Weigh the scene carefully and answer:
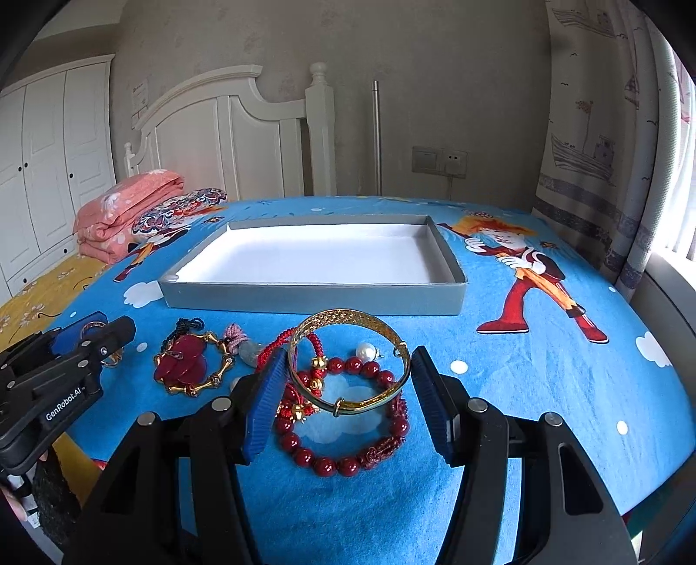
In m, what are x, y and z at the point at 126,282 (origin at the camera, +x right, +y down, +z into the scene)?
(-0.330, -0.007, 0.296)

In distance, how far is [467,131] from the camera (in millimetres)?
666

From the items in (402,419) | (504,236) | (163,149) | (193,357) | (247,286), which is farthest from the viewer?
(163,149)

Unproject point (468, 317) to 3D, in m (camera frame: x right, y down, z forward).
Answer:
(0.101, 0.026, 0.214)

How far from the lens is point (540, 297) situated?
231 mm

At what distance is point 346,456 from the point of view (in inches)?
4.82

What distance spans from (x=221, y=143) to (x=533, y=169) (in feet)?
3.861

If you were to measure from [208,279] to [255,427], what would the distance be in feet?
0.841

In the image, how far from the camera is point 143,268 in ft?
1.088

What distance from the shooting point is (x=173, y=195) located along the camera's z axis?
1.038m

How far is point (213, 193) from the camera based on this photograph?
2.634 feet

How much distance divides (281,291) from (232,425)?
151 millimetres

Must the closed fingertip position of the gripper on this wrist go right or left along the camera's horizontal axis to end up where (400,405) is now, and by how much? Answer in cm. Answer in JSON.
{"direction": "right", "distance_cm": 2.8}

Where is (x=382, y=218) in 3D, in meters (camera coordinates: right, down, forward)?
(0.043, -0.091, 0.347)

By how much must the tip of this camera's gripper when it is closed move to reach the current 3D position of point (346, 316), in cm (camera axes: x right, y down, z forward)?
(-0.3, -2.1, 1.2)

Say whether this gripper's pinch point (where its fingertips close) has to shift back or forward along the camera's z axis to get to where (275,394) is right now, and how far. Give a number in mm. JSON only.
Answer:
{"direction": "back", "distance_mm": 32}

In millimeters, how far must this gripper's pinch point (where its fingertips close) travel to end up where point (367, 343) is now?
53

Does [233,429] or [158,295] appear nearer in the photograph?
[233,429]

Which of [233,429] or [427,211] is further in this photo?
[427,211]

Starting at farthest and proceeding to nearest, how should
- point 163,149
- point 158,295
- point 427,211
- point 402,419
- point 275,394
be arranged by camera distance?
point 163,149, point 427,211, point 158,295, point 402,419, point 275,394

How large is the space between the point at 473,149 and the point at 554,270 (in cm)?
58.7

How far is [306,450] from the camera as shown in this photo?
0.119 meters

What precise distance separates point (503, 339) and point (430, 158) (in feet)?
2.412

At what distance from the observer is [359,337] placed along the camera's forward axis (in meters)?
0.202

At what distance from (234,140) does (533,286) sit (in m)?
1.109

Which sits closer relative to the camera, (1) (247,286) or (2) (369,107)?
(1) (247,286)

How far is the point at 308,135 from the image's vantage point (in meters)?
0.812
